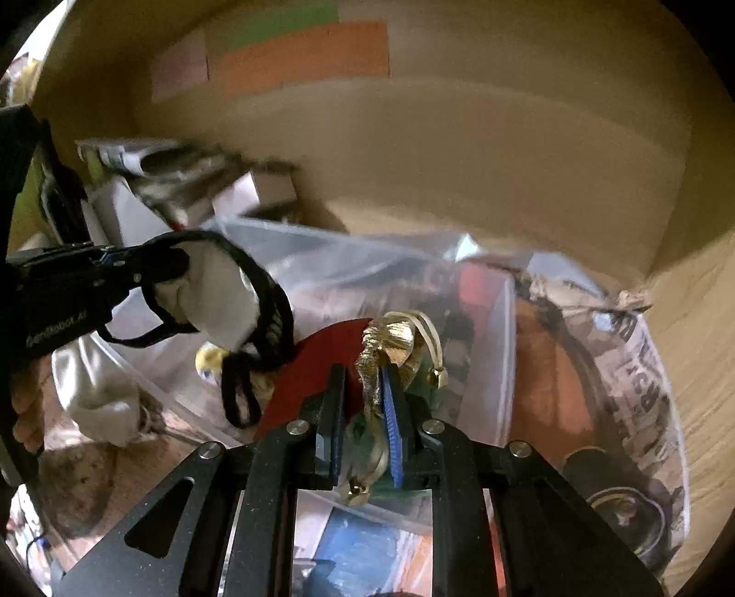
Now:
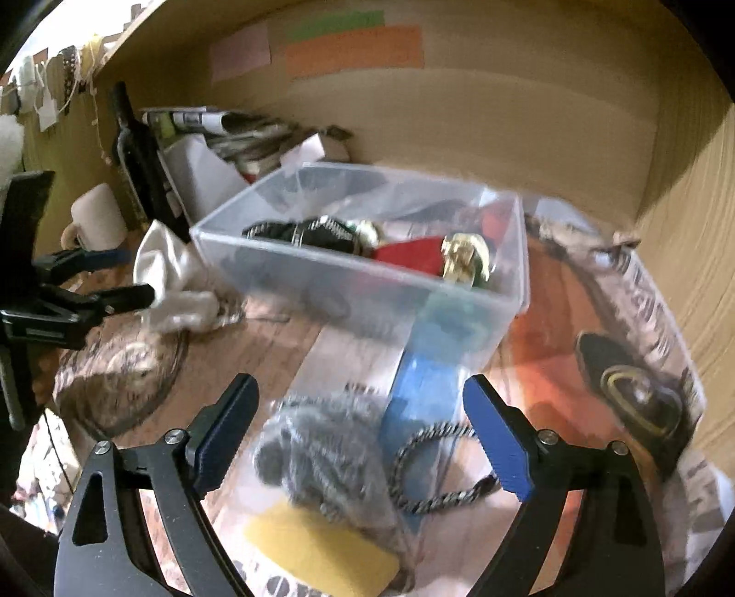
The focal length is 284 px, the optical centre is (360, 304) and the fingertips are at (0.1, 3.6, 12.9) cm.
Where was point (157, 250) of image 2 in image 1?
[70, 349]
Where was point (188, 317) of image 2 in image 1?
[108, 430]
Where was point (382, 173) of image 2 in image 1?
[324, 233]
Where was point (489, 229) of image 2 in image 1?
[469, 289]
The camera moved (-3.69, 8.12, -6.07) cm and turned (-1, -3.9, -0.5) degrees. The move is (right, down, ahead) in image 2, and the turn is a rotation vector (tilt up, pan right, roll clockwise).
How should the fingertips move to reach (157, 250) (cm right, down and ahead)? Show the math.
In image 1: (70, 349)
Lens distortion: too large to triangulate
Estimated depth ≈ 21.0 cm
Right of the camera ≈ -18.8 cm
Down from the camera ≈ -5.0 cm
From the fingertips = (right, down, depth) - fingertips = (-18.8, -5.0, 21.0) - (0.1, 3.6, 12.9) = (-18.9, -8.6, 8.1) cm
Between the fingers? no
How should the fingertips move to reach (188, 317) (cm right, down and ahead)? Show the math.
In image 1: (108, 430)
Lens distortion: too large to triangulate
Estimated depth ≈ 20.8 cm
Right of the camera ≈ -14.5 cm
Down from the camera ≈ 1.1 cm
From the fingertips = (right, down, depth) - fingertips = (-14.5, 1.1, 20.8) - (0.1, 3.6, 12.9) = (-14.6, -2.5, 7.9) cm
Between the fingers? no
